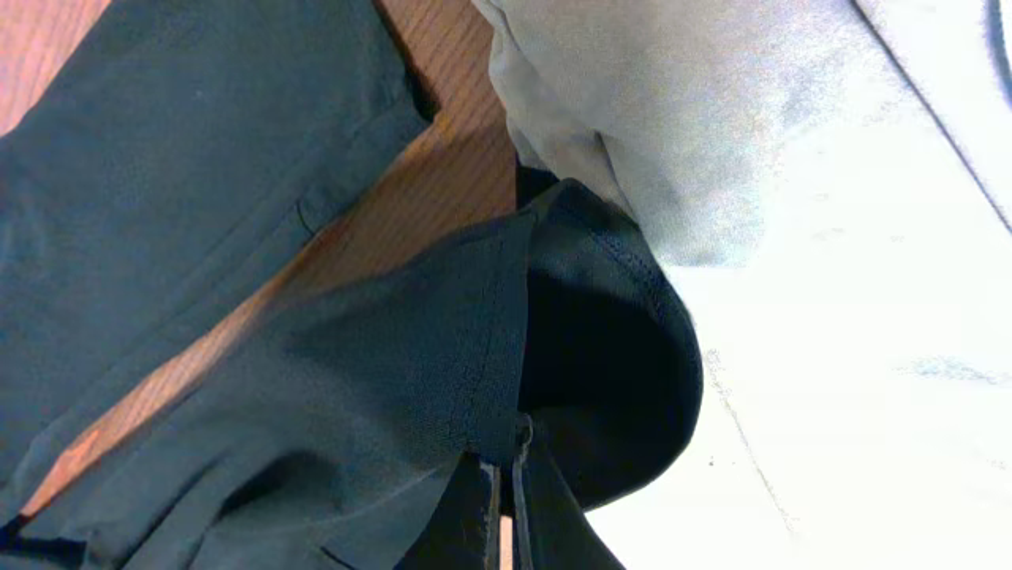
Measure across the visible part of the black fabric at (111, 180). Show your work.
Real size ≈ 13.4 cm
Edge pixels: (39, 102), (230, 309)
Apparent size = √((230 - 39)² + (309 - 102)²) = 282 px
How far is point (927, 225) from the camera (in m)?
0.116
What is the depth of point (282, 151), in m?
0.205
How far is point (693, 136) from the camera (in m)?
0.128
